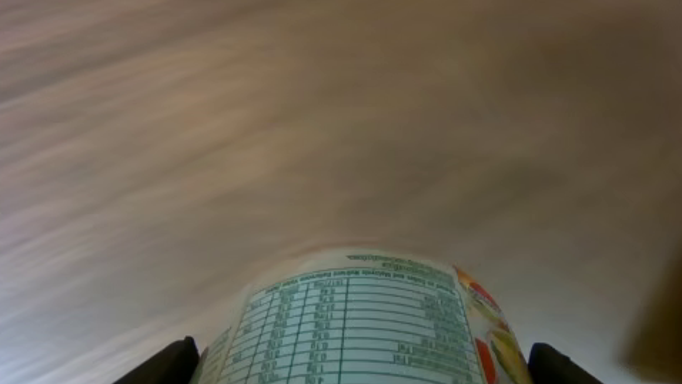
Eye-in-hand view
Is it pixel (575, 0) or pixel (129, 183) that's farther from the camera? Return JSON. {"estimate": "pixel (575, 0)"}
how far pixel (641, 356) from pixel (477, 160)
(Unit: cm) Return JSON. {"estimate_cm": 11.8}
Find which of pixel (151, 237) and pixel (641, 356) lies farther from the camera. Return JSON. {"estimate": "pixel (641, 356)"}
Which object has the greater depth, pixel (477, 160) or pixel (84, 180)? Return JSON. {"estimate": "pixel (477, 160)"}
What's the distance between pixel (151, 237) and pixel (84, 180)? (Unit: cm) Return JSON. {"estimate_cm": 3.2}
